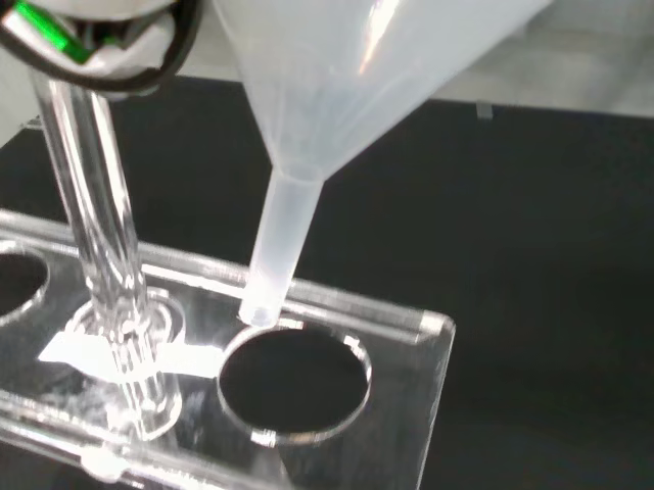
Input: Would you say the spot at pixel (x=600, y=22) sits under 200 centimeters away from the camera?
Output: yep
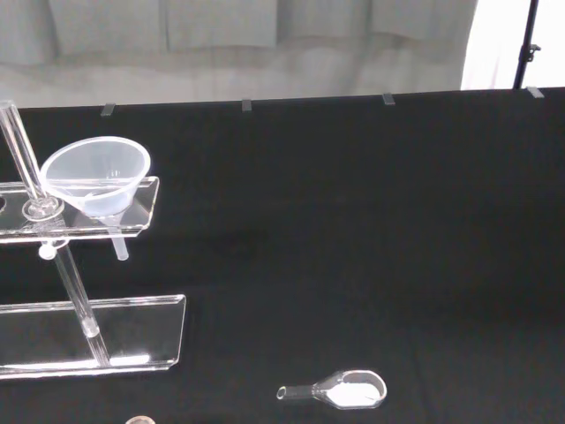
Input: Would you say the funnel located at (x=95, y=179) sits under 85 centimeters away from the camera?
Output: yep
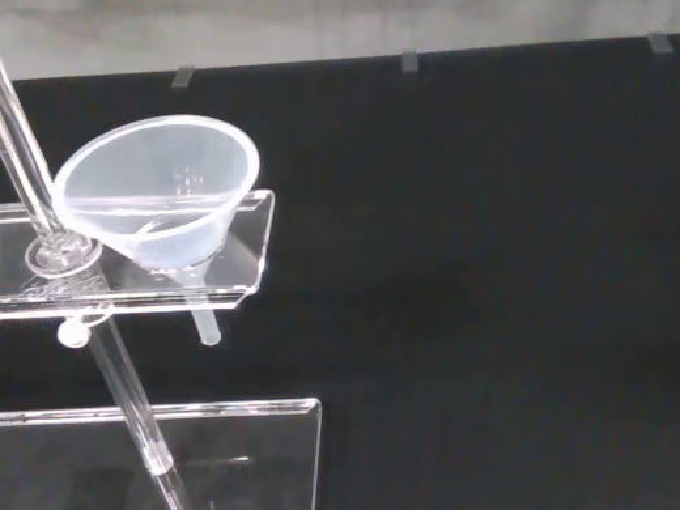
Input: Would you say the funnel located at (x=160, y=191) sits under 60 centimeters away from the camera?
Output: yep
